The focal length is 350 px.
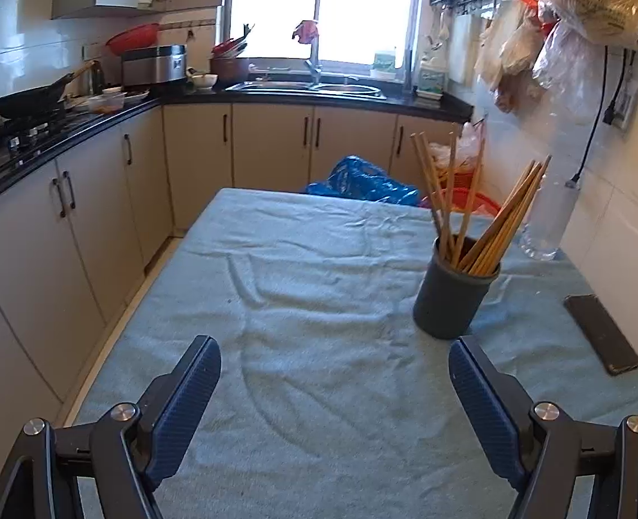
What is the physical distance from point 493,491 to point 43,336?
115.4 centimetres

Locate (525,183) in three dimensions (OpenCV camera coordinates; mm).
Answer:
(234, -85, 337)

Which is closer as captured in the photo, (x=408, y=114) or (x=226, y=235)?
(x=226, y=235)

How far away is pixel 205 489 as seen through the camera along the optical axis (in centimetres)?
22.5

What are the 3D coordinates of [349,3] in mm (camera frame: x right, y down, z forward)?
(163, -1500, 1621)

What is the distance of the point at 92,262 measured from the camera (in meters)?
1.067

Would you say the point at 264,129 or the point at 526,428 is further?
the point at 264,129

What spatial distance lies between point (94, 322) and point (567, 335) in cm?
139.9

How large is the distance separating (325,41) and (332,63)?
0.147 meters

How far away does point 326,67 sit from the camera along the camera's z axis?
1828mm

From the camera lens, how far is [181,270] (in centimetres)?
45.4

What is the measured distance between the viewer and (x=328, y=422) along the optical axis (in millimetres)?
294

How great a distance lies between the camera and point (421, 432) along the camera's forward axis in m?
0.286

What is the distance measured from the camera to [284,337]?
378 mm

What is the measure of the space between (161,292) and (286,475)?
0.277m

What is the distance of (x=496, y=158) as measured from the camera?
44.71 inches

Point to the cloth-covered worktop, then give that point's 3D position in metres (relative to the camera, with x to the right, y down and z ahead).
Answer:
(316, 435), at (-0.003, 0.158, 0.281)

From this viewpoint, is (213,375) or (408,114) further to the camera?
(408,114)
